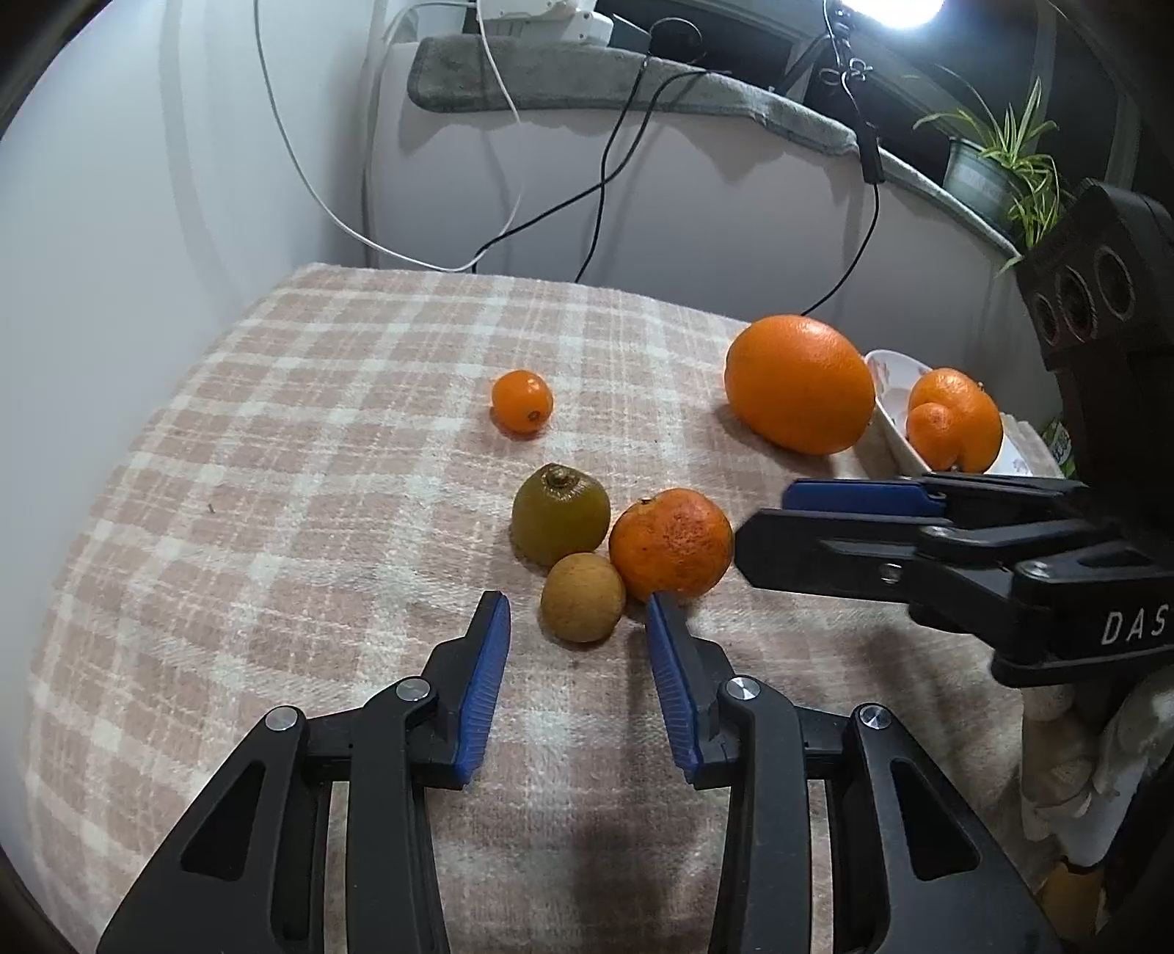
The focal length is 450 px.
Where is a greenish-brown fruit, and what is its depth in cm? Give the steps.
Pixel: (560, 505)
Edges: (538, 563), (580, 472)
Size in the image = sqrt((580 - 538)^2 + (563 - 472)^2) = 100 px
Real size ≈ 3.1 cm
Distance = focal length * real size / size in the image = 450 * 3.1 / 100 = 13.9 cm
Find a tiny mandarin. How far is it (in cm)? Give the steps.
Pixel: (523, 402)
Edges: (522, 370), (522, 434)
Size in the image = 434 - 370 = 64 px
Real size ≈ 2.7 cm
Distance = focal length * real size / size in the image = 450 * 2.7 / 64 = 19.0 cm
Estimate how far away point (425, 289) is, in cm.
25.6
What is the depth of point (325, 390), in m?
0.182
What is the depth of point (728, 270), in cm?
42.6
